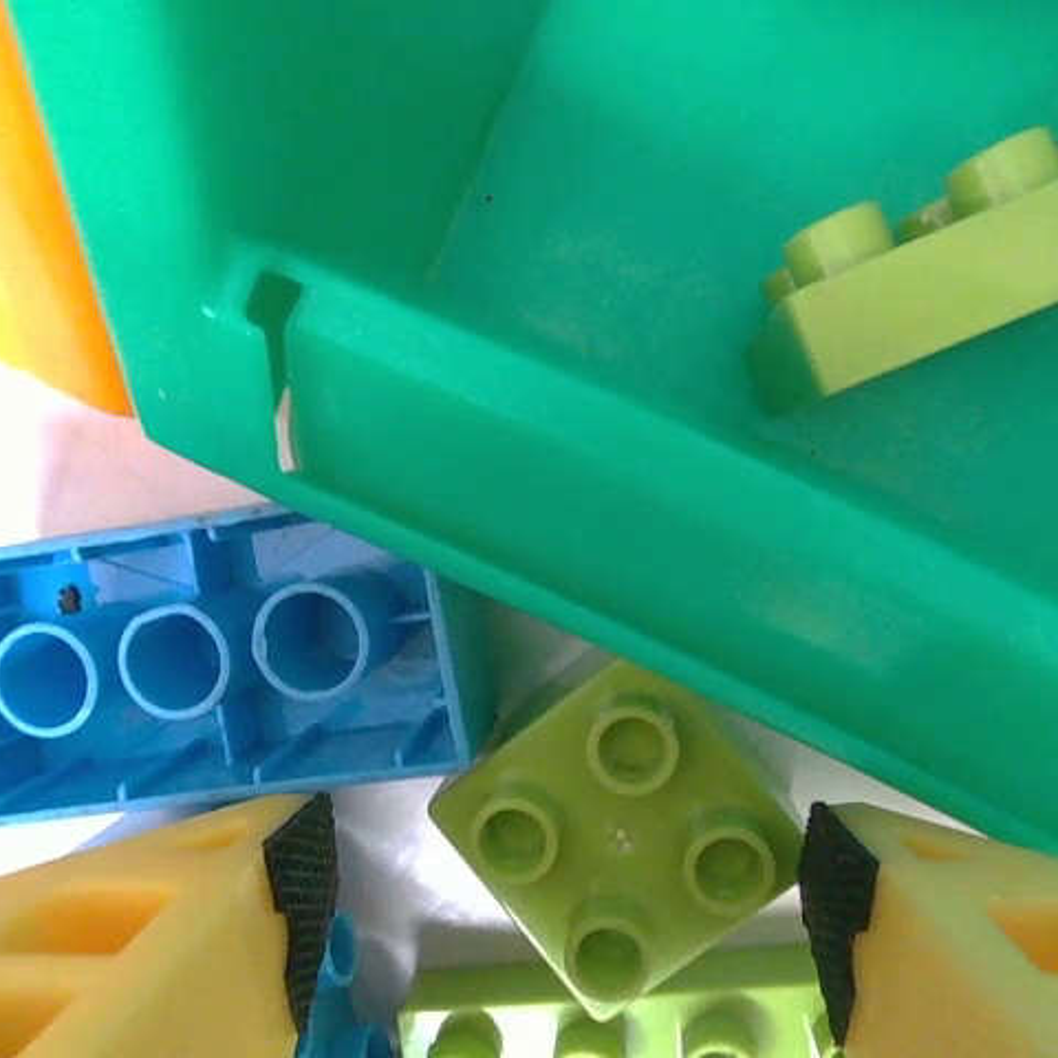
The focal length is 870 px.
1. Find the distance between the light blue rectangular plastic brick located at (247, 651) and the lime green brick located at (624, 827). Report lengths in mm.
47
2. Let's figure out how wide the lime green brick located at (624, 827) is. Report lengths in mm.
31
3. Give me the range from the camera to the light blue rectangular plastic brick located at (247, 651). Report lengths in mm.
100
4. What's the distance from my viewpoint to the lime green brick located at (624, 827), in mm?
95
